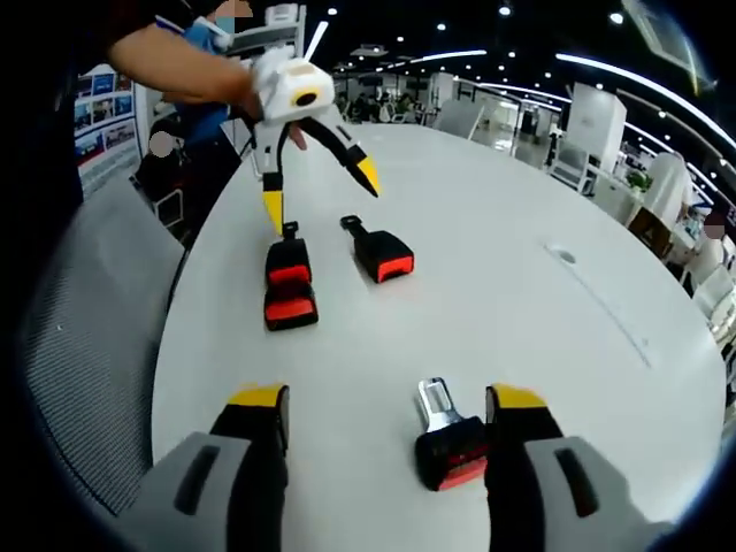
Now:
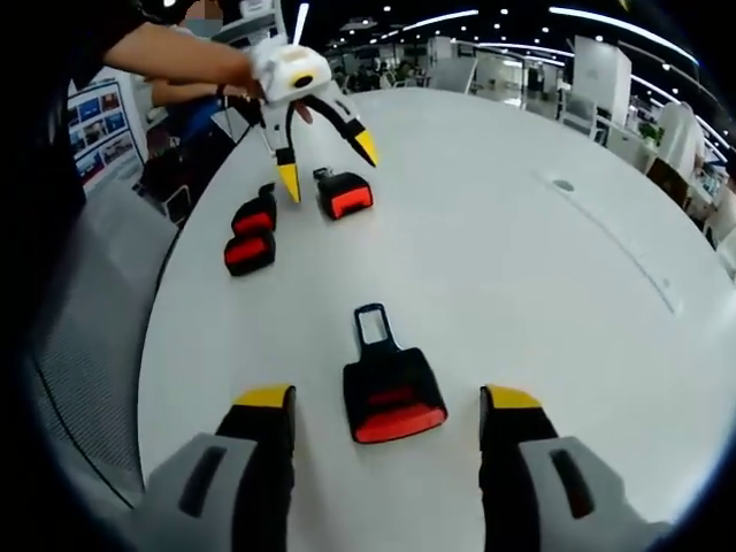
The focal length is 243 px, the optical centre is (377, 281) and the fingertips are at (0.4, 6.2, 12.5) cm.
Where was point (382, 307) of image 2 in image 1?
[442, 380]
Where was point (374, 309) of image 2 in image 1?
[435, 382]
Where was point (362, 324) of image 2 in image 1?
[425, 395]
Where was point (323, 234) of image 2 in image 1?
[364, 296]
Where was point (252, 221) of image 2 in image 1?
[289, 272]
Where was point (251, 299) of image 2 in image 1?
[296, 360]
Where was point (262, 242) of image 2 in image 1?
[309, 302]
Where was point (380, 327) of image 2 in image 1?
[442, 398]
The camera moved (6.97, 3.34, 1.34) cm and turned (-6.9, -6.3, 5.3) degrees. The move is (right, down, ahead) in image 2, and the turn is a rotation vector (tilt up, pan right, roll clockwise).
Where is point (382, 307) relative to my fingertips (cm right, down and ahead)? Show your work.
In image 1: (442, 380)
Lens distortion: small
Without the rotation = (442, 380) rotated by (6.9, 6.3, -5.3) degrees = (476, 343)
Shift in x = 476 − 382 = 94 px
Pixels from centre = 476 − 377 = 99 px
Depth = (focal length × move right − pixels from centre × move ahead) / shift = (243 × 6.97 − 99 × 1.34) / 94 = (1693.71 − 132.66) / 94 = 1561.05 / 94 = 16.6 cm
Right of the camera = (x − centre x) × depth / focal length = (382 − 377) × 16.6 / 243 = 0.3 cm
Down from the camera = (y − centre y) × depth / focal length = (307 − 281) × 16.6 / 243 = 1.8 cm
From the fingertips = (right, down, depth) − fingertips = (0.3, 1.8, 16.6) − (0.4, 6.2, 12.5) = (-0.1, -4.4, 4.1) cm
Is that point where the fingertips would close? no
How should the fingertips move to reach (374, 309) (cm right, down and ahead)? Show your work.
In image 1: (435, 382)
Lens distortion: small
Without the rotation = (435, 382) rotated by (6.9, 6.3, -5.3) degrees = (469, 345)
Shift in x = 469 − 374 = 95 px
Pixels from centre = 469 − 377 = 92 px
Depth = (focal length × move right − pixels from centre × move ahead) / shift = (243 × 6.97 − 92 × 1.34) / 95 = (1693.71 − 123.28) / 95 = 1570.43 / 95 = 16.5 cm
Right of the camera = (x − centre x) × depth / focal length = (374 − 377) × 16.5 / 243 = -0.2 cm
Down from the camera = (y − centre y) × depth / focal length = (309 − 281) × 16.5 / 243 = 1.9 cm
From the fingertips = (right, down, depth) − fingertips = (-0.2, 1.9, 16.5) − (0.4, 6.2, 12.5) = (-0.6, -4.3, 4.0) cm
Is that point where the fingertips would close? no
